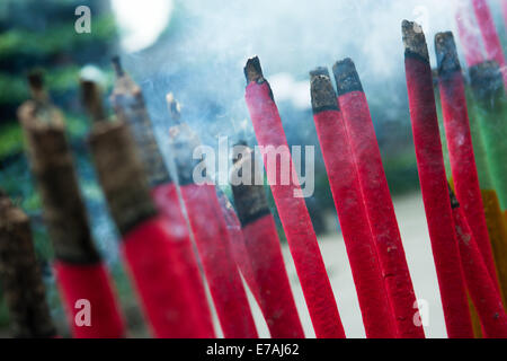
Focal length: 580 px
(1) Roughly how long would you say the burnt incense stub at pixel column 58, row 187 is? A rough figure will do.
Solution: Best guess, 2 inches.
(2) Length of the straight line joining the charred black tip at pixel column 322, row 90 and the burnt incense stub at pixel column 58, row 187? A rough figure will do.
Solution: The distance is about 5 inches.
(3) Depth estimate for the charred black tip at pixel column 322, row 90, please. A rough figure will do.
Solution: Roughly 9 inches.
